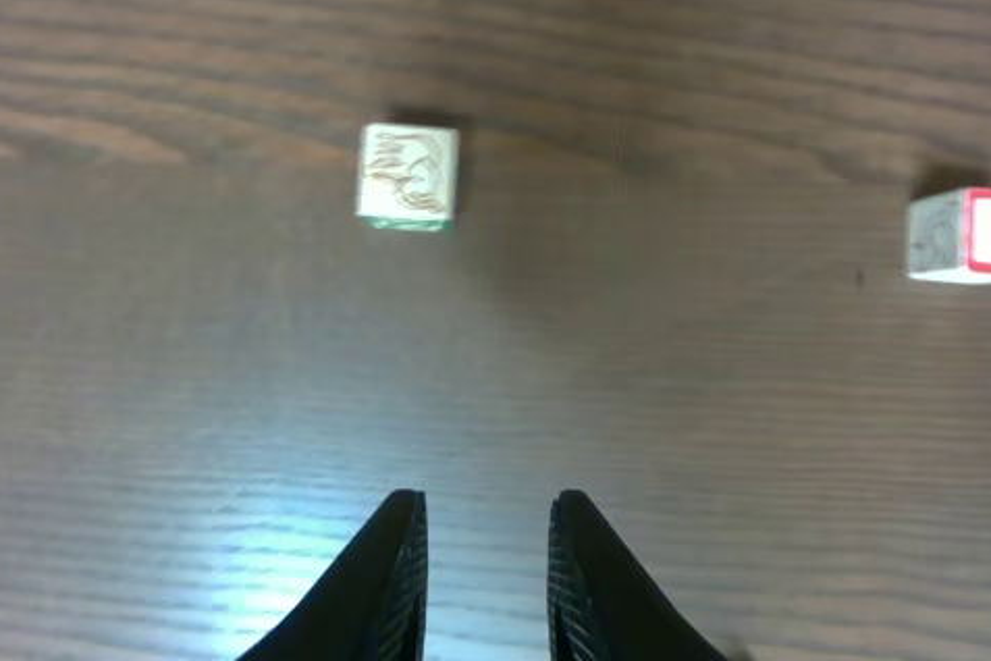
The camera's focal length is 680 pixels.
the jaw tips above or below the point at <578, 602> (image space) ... above
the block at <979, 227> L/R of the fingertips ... right
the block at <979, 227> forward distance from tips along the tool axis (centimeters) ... 14.5
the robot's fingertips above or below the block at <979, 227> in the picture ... below
